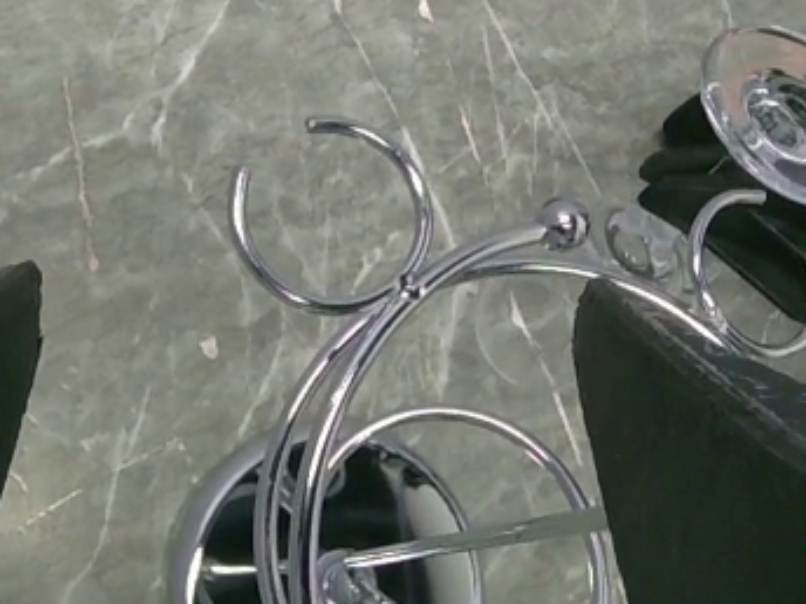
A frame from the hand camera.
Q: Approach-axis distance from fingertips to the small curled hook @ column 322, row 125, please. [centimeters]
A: 26.2
